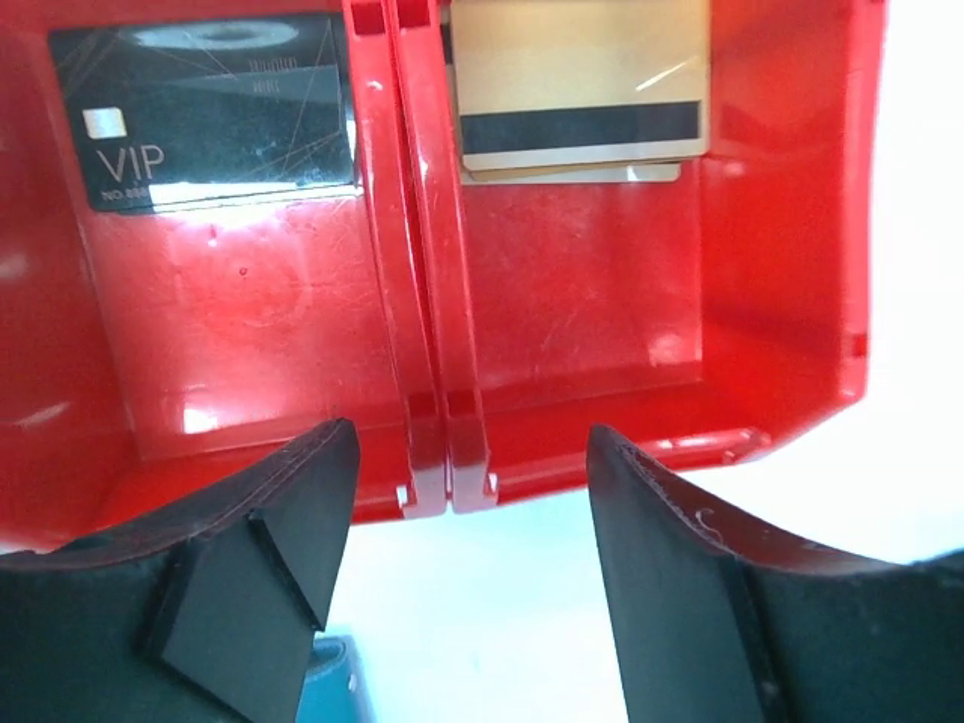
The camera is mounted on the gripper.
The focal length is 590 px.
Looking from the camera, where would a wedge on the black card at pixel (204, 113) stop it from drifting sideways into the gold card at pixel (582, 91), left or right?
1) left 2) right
2
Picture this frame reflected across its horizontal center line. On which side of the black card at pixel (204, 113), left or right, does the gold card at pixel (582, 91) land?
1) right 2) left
1
